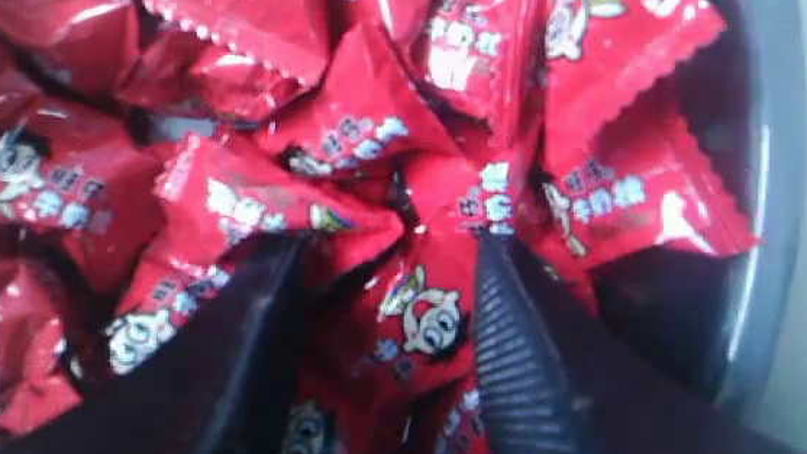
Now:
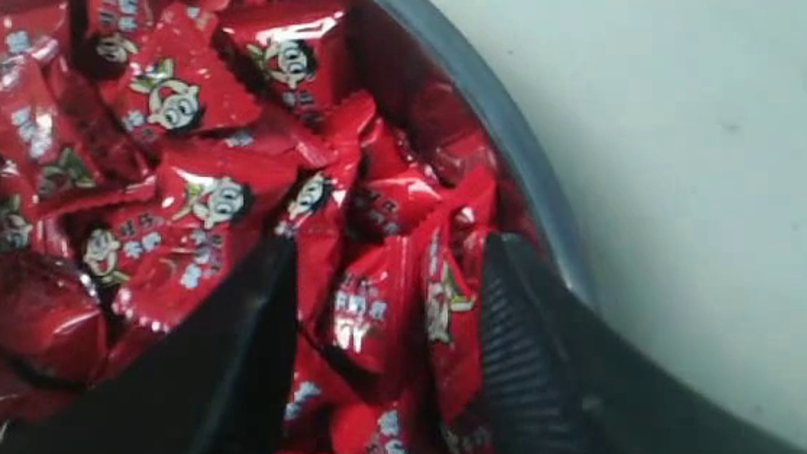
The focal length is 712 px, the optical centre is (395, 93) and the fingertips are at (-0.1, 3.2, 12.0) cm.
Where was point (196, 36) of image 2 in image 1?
out of view
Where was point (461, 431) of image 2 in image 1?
[574, 193]
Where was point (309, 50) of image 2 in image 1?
out of view
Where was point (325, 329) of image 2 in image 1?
[419, 59]
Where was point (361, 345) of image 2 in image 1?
[464, 83]
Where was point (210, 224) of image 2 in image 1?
out of view
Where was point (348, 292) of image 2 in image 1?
[449, 19]
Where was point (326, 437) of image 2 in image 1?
[404, 187]
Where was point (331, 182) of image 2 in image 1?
out of view
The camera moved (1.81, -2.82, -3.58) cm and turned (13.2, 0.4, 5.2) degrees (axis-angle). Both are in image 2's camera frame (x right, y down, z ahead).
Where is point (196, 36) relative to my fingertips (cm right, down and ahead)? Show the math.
In image 1: out of view, so can't triangulate
Depth: about 15.5 cm
Right of the camera = (x - centre x) * depth / focal length = (196 - 395) * 15.5 / 712 = -4.3 cm
Down from the camera = (y - centre y) * depth / focal length = (36 - 93) * 15.5 / 712 = -1.2 cm
From the fingertips = (right, down, depth) - fingertips = (-4.3, -1.2, 15.5) - (-0.1, 3.2, 12.0) = (-4.2, -4.4, 3.5) cm
Between the fingers? no
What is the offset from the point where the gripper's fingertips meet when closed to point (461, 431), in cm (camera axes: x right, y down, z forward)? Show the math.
In image 1: (574, 193)
Lens distortion: small
With the camera's turn undone = (574, 193) rotated by (-13.2, -0.4, -5.2) degrees = (596, 351)
Shift in x = 596 - 461 = 135 px
Pixels from centre = 596 - 395 = 201 px
Depth = (focal length * move right - pixels from centre * move ahead) / shift = (712 * 1.81 - 201 * (-3.58)) / 135 = (1288.72 - (-719.58)) / 135 = 2008.3 / 135 = 14.9 cm
Right of the camera = (x - centre x) * depth / focal length = (461 - 395) * 14.9 / 712 = 1.4 cm
Down from the camera = (y - centre y) * depth / focal length = (431 - 93) * 14.9 / 712 = 7.1 cm
From the fingertips = (right, down, depth) - fingertips = (1.4, 7.1, 14.9) - (-0.1, 3.2, 12.0) = (1.5, 3.9, 2.9) cm
Between the fingers? no
